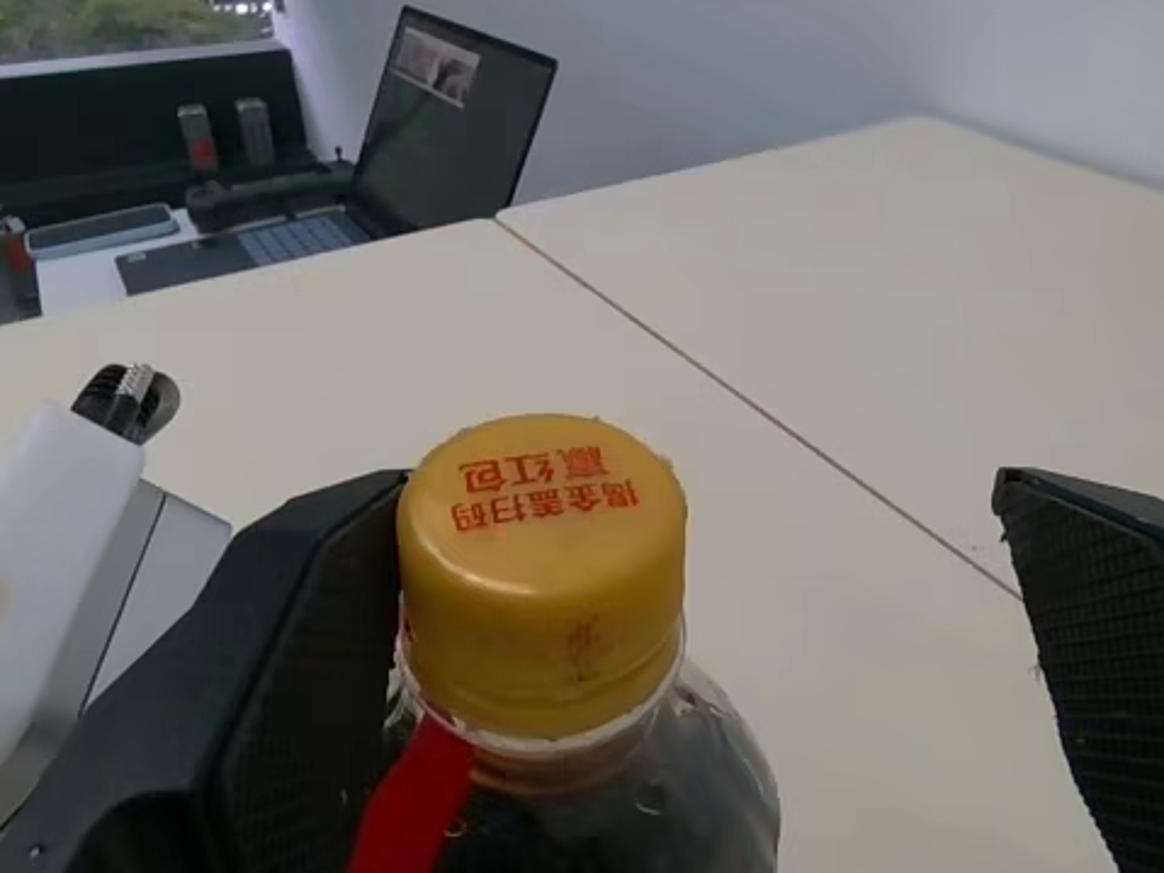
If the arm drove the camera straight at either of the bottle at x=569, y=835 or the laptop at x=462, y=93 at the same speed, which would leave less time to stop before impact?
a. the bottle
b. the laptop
a

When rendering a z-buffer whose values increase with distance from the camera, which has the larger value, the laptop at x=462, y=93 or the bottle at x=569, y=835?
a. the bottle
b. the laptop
b

